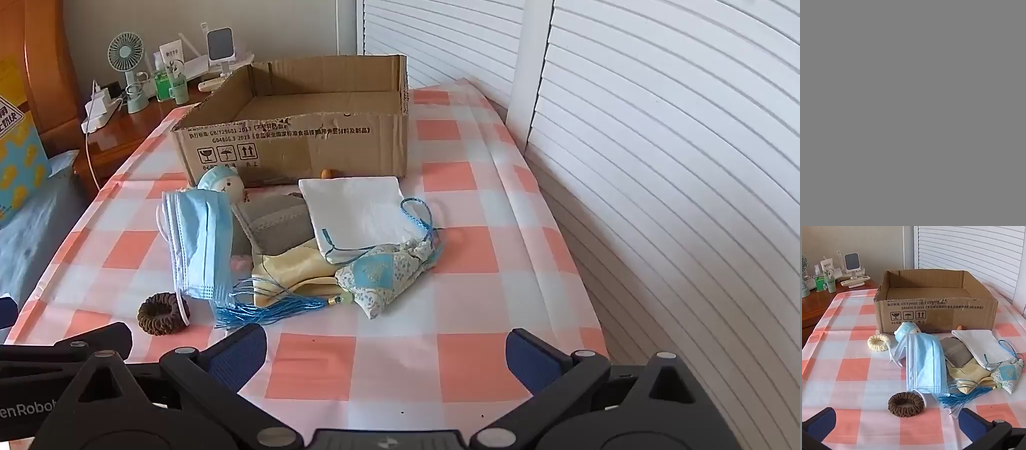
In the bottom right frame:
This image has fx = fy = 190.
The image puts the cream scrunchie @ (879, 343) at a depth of 36.6 cm.
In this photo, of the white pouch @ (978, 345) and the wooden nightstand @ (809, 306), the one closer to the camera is the white pouch.
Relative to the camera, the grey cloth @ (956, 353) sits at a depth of 29.8 cm.
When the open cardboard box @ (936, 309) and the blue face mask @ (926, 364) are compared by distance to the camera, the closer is the blue face mask.
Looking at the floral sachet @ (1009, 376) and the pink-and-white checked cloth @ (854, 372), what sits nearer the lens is the floral sachet.
